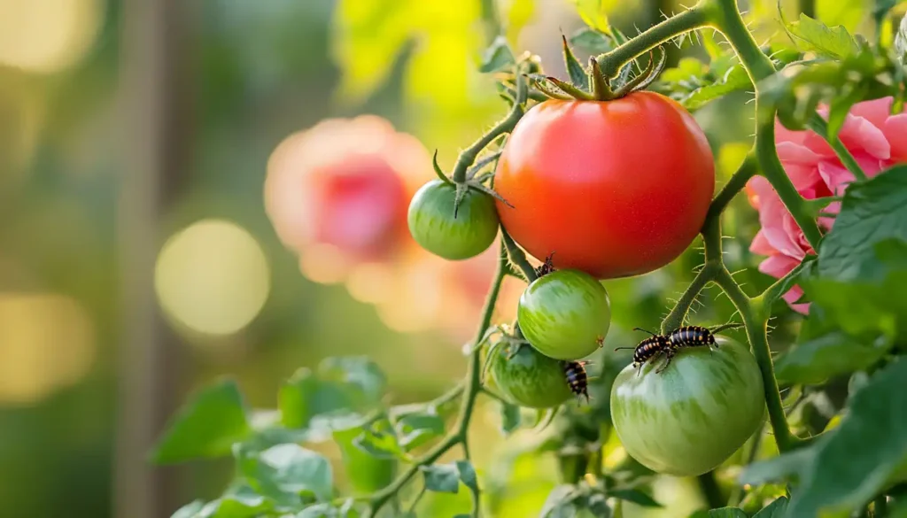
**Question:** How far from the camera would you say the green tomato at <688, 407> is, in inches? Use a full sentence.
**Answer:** The distance from the camera to the green tomato at <688, 407> is 15.5 in.

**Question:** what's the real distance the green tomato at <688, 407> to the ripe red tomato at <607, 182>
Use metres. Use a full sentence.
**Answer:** Taking depth into account, the green tomato at <688, 407> and the ripe red tomato at <607, 182> are 0.080 m apart.

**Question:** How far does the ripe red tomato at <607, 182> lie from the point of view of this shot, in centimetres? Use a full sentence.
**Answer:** The distance from the camera to the ripe red tomato at <607, 182> is 41.1 cm.

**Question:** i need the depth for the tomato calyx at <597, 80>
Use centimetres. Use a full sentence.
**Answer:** The tomato calyx at <597, 80> appears at a camera distance of 42.0 cm.

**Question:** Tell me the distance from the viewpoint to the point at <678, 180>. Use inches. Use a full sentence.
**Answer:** Along the camera's viewing axis, the point at <678, 180> is 16.2 in out.

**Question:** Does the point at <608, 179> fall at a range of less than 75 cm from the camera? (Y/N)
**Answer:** Y

